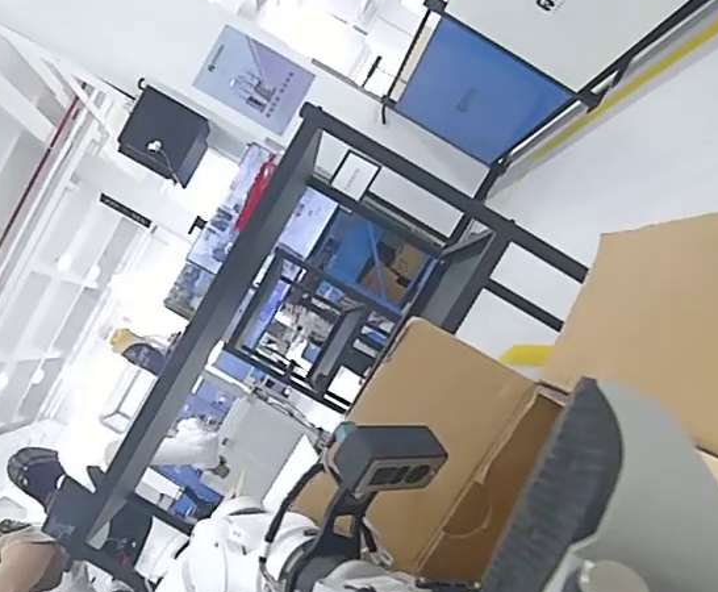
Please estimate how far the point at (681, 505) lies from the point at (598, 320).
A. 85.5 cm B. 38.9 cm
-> B
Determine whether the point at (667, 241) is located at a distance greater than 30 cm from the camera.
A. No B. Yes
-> B
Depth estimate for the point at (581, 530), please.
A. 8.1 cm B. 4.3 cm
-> A
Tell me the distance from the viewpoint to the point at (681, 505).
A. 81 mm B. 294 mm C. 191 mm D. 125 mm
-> A
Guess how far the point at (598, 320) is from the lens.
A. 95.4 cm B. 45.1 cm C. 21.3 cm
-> B
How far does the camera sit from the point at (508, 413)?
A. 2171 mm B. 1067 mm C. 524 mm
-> C
